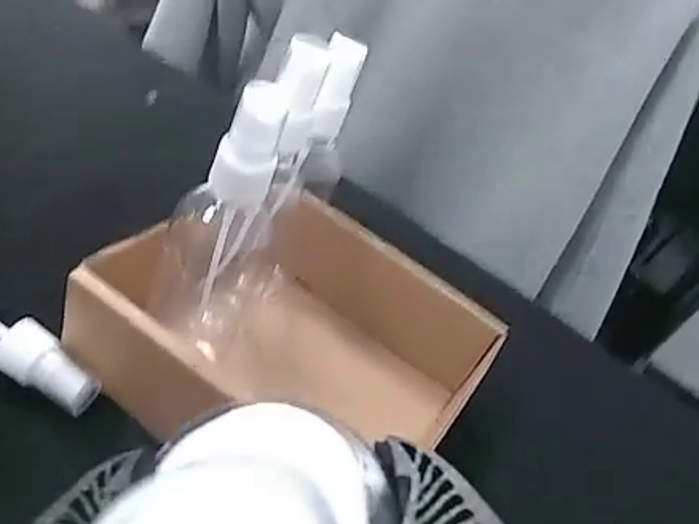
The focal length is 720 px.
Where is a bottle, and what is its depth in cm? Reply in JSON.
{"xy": [319, 170], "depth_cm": 36.3}
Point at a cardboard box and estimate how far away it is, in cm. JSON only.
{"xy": [363, 337], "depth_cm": 38.7}
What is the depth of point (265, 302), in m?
0.383
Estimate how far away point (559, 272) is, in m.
0.665
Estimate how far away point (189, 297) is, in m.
0.321
